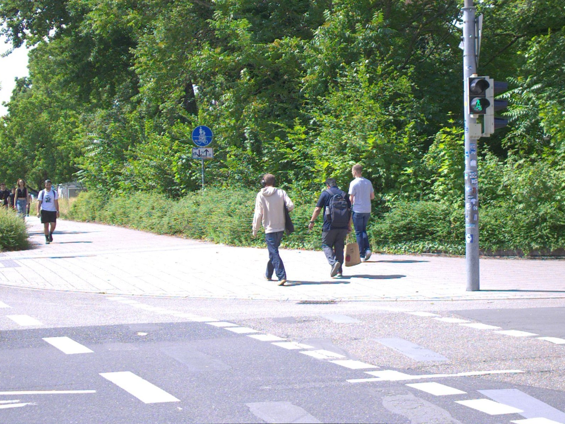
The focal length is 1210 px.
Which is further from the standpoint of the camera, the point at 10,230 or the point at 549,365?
the point at 10,230

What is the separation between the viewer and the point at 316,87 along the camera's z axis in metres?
28.2

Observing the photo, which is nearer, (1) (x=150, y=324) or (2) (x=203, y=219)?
(1) (x=150, y=324)

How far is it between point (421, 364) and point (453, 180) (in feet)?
48.7

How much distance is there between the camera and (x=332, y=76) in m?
28.4

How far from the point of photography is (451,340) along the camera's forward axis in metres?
11.8

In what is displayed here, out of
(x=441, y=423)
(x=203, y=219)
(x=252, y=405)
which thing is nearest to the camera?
(x=441, y=423)

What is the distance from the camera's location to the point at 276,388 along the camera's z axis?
9.02 m

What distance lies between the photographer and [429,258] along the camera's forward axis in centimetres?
2313

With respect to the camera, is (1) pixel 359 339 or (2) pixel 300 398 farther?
(1) pixel 359 339

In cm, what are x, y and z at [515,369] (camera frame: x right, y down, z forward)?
(190, 127, 983)

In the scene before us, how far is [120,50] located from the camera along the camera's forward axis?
51.6 metres

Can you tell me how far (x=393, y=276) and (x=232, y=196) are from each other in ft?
39.0

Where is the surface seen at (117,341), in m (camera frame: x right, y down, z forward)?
(-1.63, 1.28, 11.99)

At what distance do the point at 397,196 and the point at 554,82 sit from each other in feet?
18.3

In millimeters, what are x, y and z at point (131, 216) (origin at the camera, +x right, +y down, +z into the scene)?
(-5429, 162, 43642)

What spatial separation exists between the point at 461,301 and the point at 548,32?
52.2 feet

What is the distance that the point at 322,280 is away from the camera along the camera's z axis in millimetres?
19793

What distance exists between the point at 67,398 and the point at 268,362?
228 cm

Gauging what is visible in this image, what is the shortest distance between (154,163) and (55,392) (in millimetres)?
35496

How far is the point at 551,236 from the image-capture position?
2291 cm

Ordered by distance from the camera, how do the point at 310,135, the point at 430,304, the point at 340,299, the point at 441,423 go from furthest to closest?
1. the point at 310,135
2. the point at 340,299
3. the point at 430,304
4. the point at 441,423

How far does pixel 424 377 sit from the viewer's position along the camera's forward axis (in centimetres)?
943
